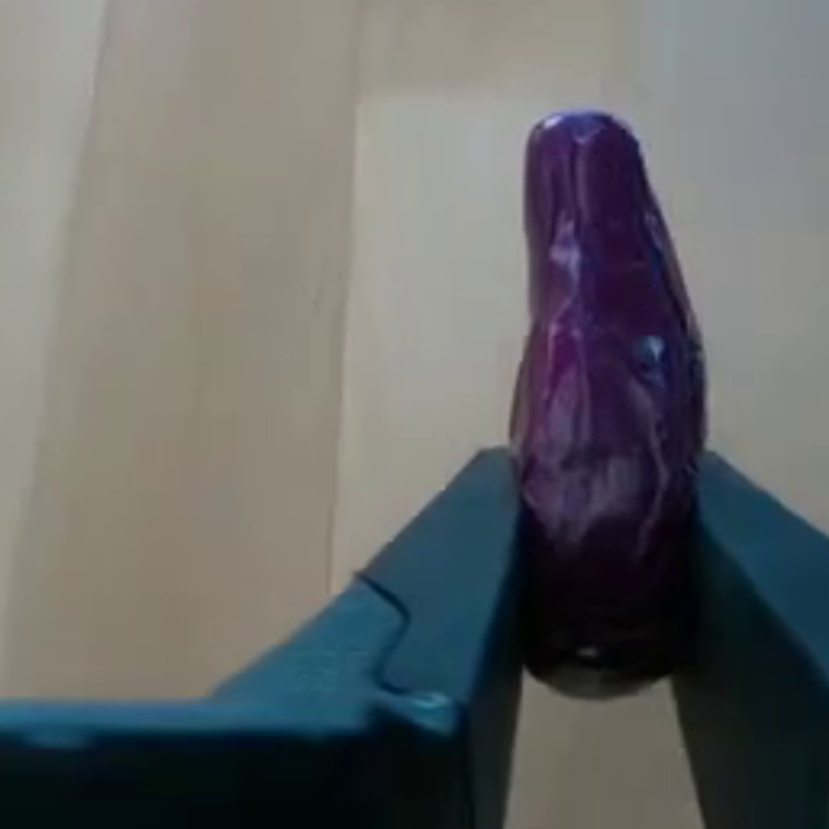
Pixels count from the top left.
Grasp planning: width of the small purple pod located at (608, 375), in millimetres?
18 millimetres
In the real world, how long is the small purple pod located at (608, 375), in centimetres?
6 centimetres
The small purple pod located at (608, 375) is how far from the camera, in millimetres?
96 millimetres
